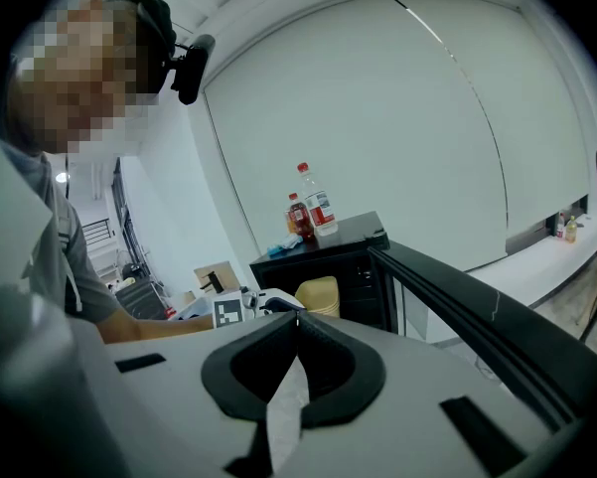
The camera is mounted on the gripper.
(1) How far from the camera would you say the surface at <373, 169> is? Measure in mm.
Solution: 681 mm
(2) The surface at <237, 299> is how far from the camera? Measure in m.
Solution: 0.282 m
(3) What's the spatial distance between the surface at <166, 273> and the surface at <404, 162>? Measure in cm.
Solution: 251.9 cm
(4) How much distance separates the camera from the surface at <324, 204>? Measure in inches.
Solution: 15.6 in
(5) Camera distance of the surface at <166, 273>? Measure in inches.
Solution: 60.0 in
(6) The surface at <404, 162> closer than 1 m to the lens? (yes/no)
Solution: yes
